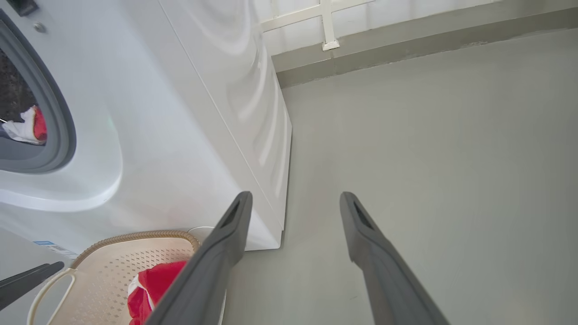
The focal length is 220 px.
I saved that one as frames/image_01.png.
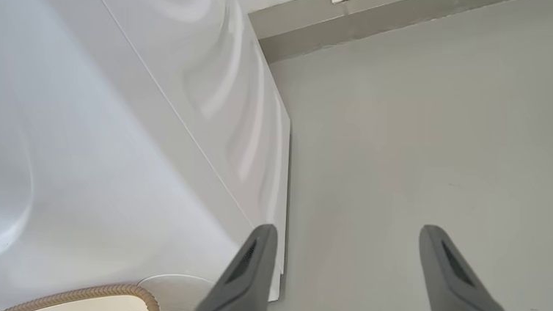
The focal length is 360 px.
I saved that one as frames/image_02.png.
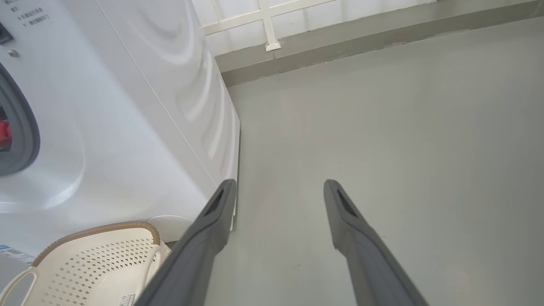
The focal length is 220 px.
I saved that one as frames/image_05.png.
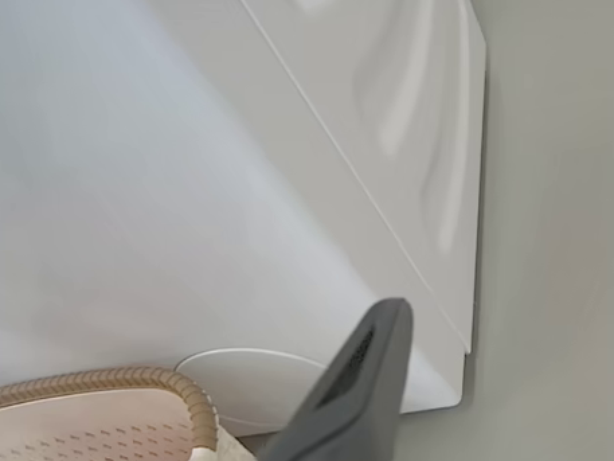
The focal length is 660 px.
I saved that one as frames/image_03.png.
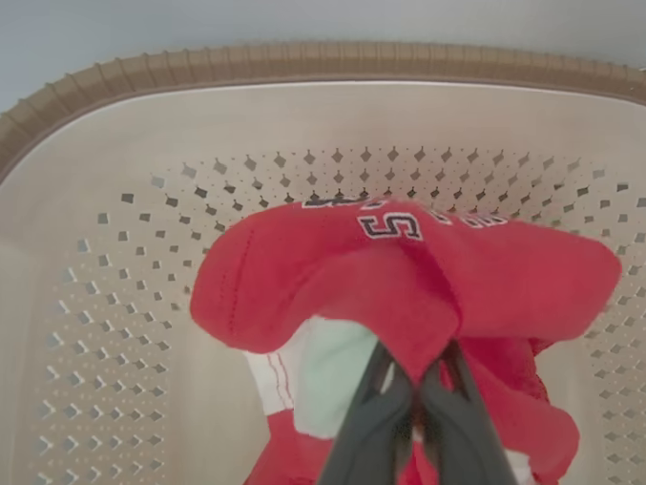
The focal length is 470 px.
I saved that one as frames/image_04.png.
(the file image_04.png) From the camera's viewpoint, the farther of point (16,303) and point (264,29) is point (16,303).
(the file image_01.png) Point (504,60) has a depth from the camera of 636 millimetres.
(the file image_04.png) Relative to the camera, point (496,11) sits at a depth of 146 millimetres.
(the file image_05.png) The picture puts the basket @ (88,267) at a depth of 459 millimetres.
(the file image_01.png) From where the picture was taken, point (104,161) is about 291 millimetres away.
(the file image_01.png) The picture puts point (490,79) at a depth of 595 millimetres.
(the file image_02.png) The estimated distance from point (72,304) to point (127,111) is 298 millimetres.
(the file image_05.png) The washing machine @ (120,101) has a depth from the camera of 241 millimetres.
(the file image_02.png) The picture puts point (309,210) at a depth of 572 millimetres.
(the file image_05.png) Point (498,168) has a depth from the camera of 438 millimetres.
